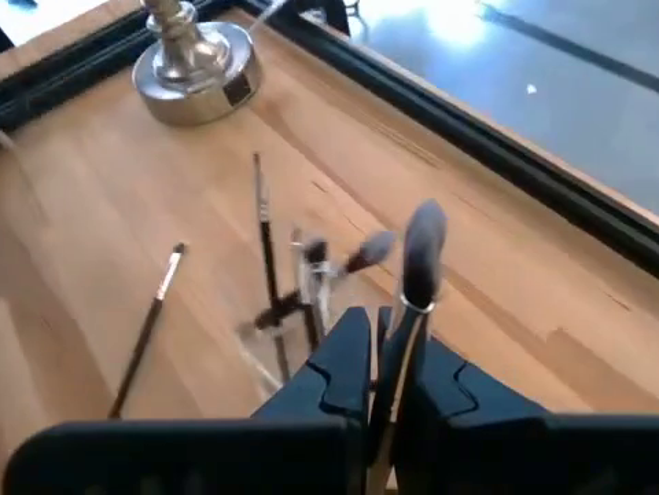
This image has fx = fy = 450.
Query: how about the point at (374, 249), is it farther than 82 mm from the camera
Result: Yes.
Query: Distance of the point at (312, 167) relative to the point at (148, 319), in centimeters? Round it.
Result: Estimated: 18 cm.
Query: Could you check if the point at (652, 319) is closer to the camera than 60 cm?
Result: Yes.
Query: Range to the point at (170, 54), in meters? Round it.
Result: 0.43 m, roughly.
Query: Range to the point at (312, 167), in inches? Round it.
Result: 15 in or so.
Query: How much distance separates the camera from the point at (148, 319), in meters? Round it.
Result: Around 0.32 m.
